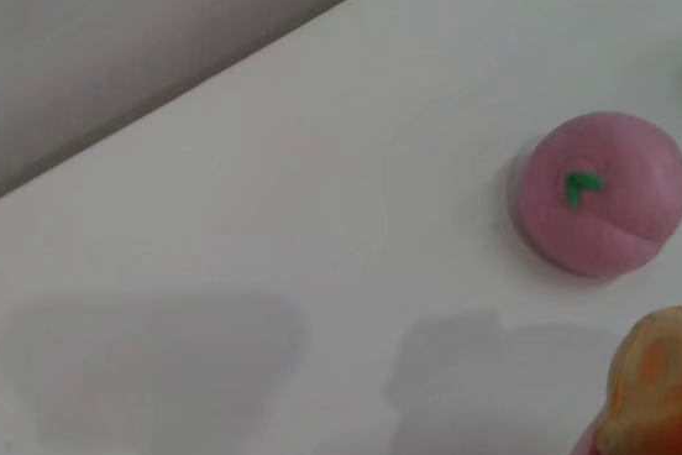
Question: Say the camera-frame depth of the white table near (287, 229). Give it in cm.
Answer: 30.4

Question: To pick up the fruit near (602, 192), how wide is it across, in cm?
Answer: 6.1

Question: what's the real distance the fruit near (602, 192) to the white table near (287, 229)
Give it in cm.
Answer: 12.2

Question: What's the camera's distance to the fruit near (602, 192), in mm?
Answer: 282

